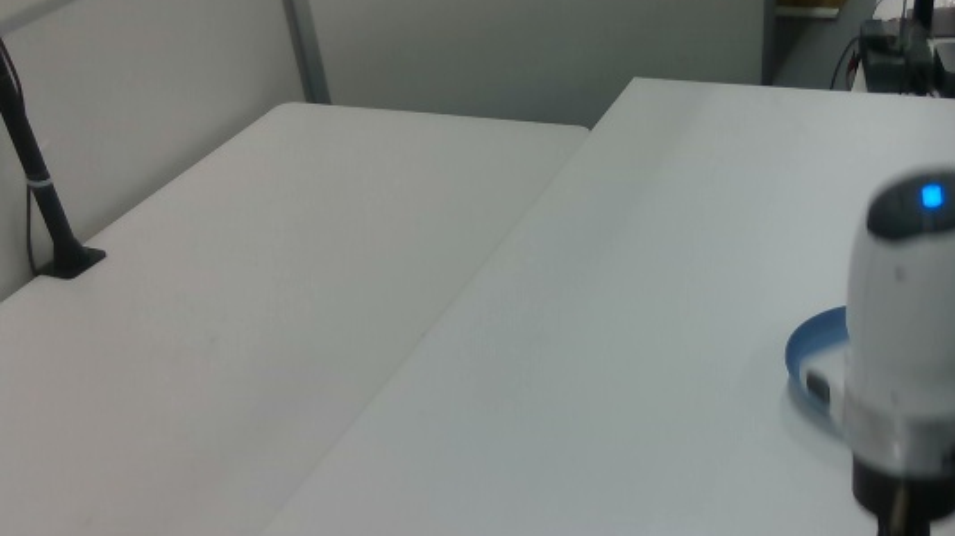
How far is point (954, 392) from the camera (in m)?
0.641
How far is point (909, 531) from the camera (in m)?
0.712
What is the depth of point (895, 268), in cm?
60.2
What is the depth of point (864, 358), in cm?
65.6
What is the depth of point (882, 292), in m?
0.614
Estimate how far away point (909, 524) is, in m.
0.709
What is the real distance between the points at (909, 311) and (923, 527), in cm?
17.3
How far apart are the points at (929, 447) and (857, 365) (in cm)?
6.5
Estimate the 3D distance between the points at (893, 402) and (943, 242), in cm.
11.0
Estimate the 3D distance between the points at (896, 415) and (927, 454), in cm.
3.4
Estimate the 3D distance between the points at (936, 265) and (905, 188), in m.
0.055
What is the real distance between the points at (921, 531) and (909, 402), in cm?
11.1
